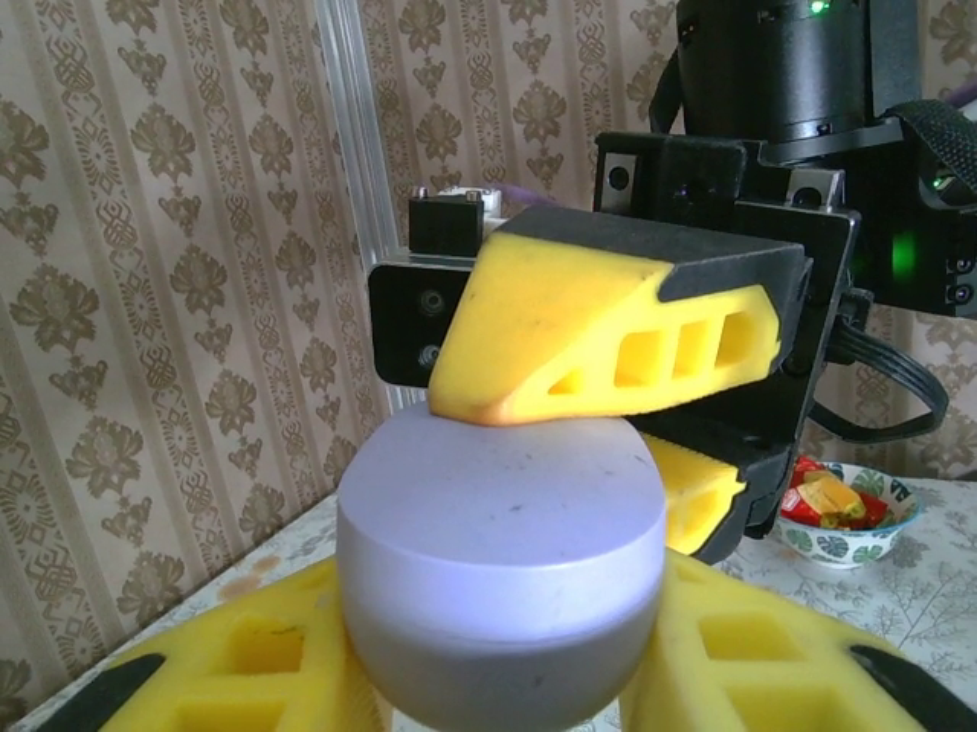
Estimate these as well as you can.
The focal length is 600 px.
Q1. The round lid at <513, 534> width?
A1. roughly 36 millimetres

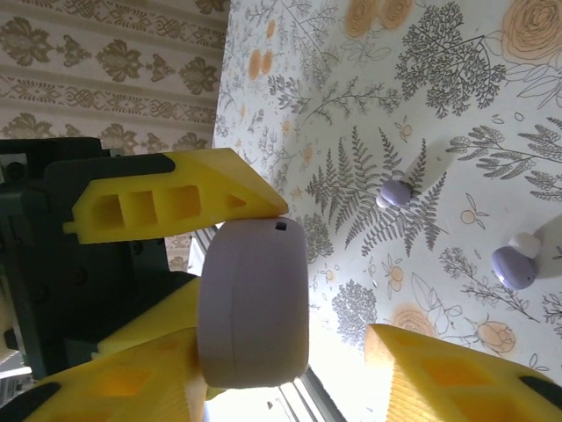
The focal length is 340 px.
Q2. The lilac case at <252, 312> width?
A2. roughly 26 millimetres

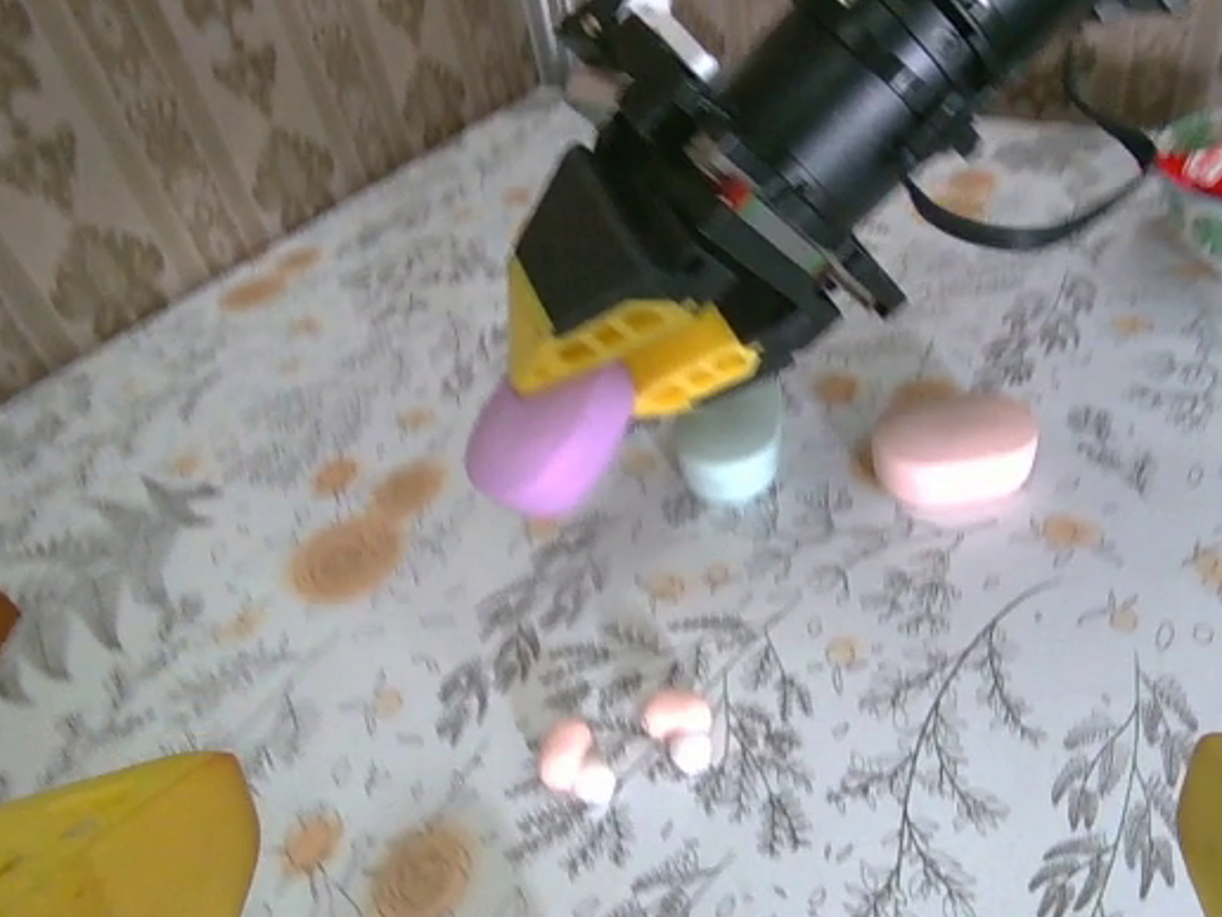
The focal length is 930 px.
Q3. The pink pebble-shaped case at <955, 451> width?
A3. roughly 40 millimetres

